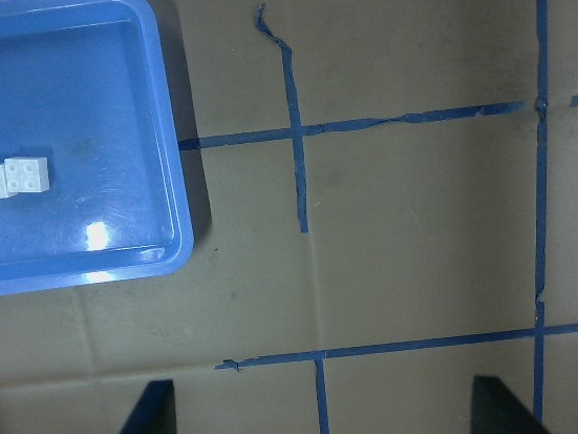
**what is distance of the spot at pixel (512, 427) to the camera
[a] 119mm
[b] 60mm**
[a]

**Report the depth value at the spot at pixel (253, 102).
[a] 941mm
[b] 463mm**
[b]

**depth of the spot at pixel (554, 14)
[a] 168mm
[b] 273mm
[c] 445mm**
[c]

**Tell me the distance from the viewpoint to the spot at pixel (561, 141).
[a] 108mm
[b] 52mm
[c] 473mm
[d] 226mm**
[c]

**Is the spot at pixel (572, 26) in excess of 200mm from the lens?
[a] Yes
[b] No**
[a]

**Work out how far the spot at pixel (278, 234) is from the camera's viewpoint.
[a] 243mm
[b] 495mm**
[b]

